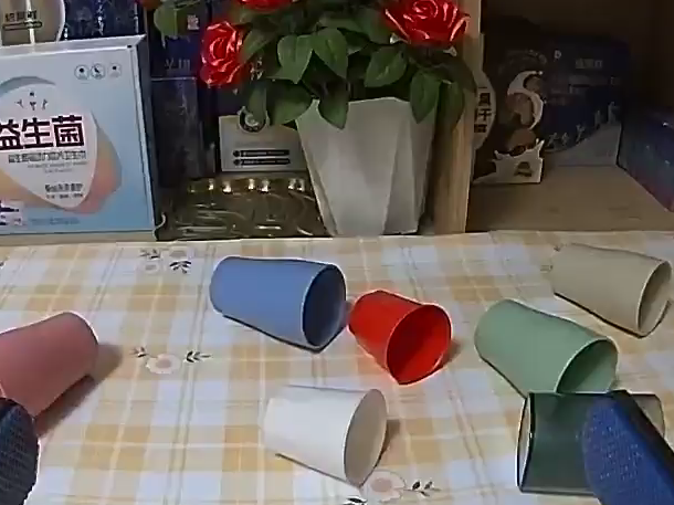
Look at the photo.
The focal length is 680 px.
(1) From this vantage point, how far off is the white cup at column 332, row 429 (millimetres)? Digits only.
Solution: 407
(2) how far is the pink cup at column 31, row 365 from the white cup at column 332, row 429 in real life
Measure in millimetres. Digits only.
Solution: 223
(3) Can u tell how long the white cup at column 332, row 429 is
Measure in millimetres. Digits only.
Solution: 83
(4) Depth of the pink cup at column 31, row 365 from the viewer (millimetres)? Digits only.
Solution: 458
